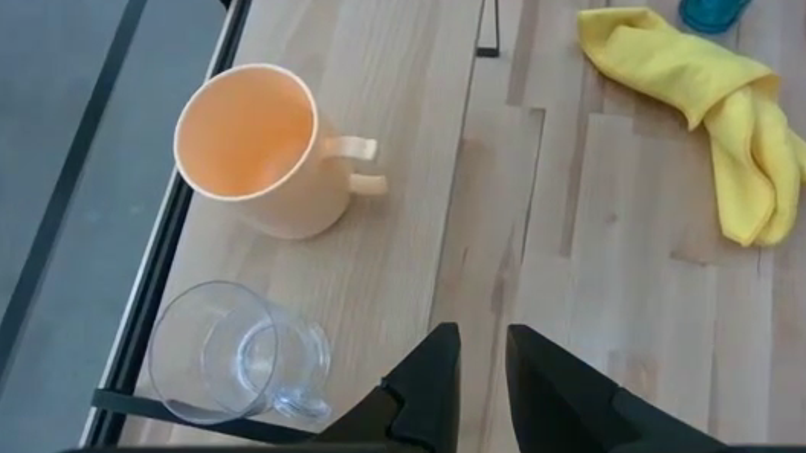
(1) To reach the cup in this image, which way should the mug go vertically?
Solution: down
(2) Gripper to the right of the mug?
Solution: Yes.
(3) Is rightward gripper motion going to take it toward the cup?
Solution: No.
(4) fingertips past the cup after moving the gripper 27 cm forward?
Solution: Yes.
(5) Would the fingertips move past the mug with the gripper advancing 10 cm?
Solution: No.
